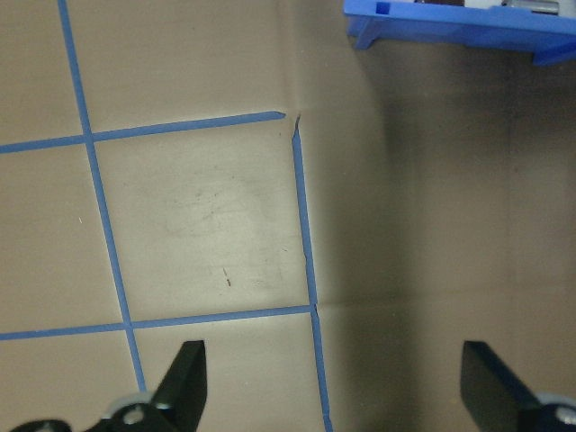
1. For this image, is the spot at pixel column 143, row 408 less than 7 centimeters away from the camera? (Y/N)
N
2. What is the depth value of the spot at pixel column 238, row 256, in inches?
20.1 inches
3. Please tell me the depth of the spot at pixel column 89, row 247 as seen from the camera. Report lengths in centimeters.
51.7 centimeters
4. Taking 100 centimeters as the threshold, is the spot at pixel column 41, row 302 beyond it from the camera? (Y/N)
N
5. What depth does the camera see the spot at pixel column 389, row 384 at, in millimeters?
537 millimeters
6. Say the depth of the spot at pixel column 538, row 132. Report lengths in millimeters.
462 millimeters
